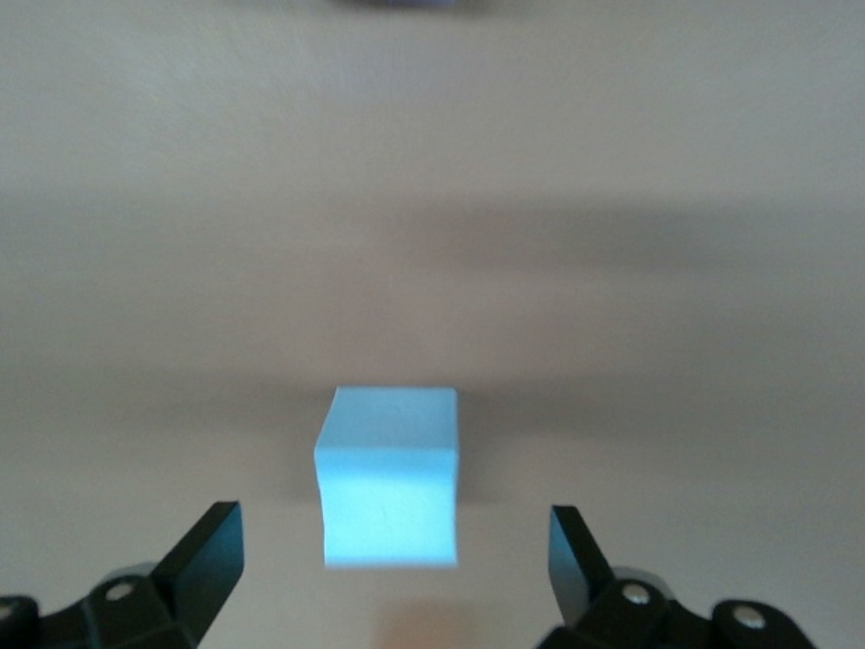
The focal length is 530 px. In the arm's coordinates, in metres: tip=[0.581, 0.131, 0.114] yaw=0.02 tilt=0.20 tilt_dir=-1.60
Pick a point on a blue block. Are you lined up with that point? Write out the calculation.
Blue block: pixel (385, 449)
Going straight down, the gripper lands at: (415, 372)
Offset right in the picture ≈ -0.011 m
Offset up in the picture ≈ -0.012 m
Picture right, in the arm's axes = (cos(yaw), sin(yaw)) = (cos(0.02), sin(0.02)) = (1.000, 0.020)
Picture up, in the arm's axes = (-sin(yaw), cos(yaw)) = (-0.020, 1.000)
Move = offset right × picture right + offset up × picture up = -0.011 × (1.000, 0.020) + (-0.012) × (-0.020, 1.000) = (-0.011, -0.012) m
Goal = tip + move = (0.581, 0.131) + (-0.011, -0.012) = (0.570, 0.119) m
Distance to move = √((-0.011)² + (-0.012)²) = 0.016 m
Lined up (within 0.02 m)? 0.016 < 0.02, so yes
